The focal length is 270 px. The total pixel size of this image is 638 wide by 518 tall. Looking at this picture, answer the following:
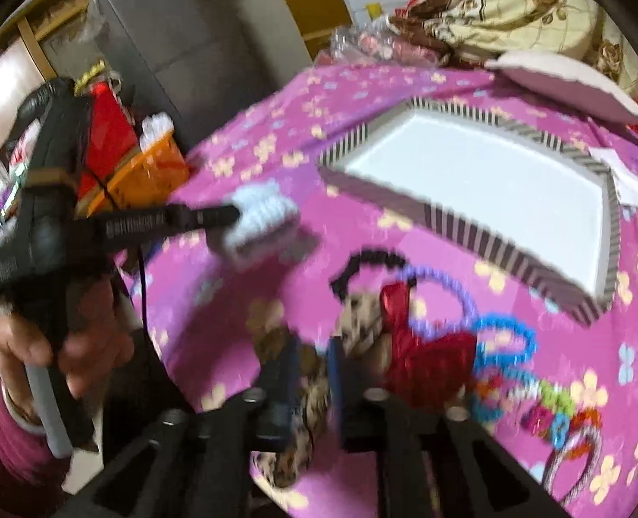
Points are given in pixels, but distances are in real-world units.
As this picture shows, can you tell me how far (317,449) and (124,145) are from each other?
564mm

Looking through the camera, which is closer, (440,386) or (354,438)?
(354,438)

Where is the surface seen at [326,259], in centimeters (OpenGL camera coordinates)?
(0.7, -0.1, -25.1)

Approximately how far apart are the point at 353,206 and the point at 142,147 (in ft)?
1.41

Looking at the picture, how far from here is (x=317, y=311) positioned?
0.718 ft

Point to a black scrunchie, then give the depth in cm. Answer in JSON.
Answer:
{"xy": [373, 261], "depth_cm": 22.6}

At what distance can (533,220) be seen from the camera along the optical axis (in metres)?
0.20

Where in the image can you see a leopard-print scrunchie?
(315,398)

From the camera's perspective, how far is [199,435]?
0.06 m

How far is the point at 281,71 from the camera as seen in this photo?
1410mm

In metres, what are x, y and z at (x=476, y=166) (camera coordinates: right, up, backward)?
(0.189, 0.113, -0.262)

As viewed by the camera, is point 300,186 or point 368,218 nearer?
point 368,218

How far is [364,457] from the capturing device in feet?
0.45

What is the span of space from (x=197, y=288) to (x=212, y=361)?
0.10 metres

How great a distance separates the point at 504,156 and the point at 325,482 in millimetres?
391

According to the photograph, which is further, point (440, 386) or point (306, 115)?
point (306, 115)

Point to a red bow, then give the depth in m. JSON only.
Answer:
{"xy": [424, 355], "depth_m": 0.140}

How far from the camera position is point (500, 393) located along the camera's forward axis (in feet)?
0.42

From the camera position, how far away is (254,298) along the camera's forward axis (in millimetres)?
248

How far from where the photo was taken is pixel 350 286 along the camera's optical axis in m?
0.23

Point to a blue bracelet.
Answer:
[506,338]

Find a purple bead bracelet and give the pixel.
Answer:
(445, 282)
